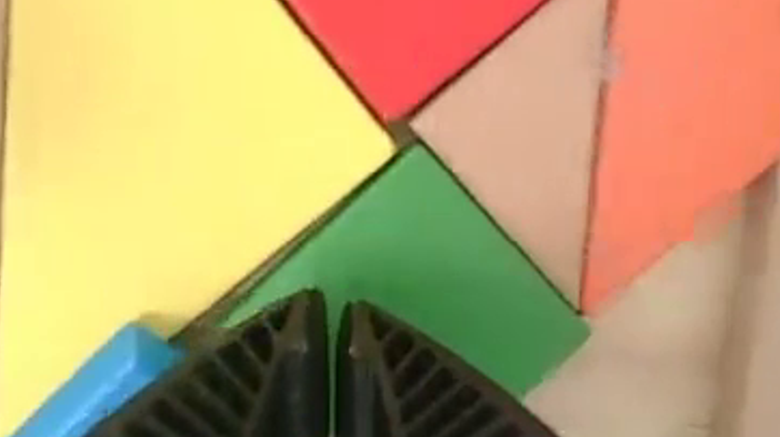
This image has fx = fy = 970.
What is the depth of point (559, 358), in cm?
13.5
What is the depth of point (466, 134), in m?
0.13
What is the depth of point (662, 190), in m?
0.13
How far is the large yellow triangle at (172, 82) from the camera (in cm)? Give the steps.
Actual size ≈ 4.3 cm
Endpoints: (9, 75), (347, 90)
Apparent size = sqrt((347 - 9)^2 + (90 - 75)^2) = 338 px
Distance from the camera = focal length * actual size / apparent size = 970 * 4.3 / 338 = 12.3 cm
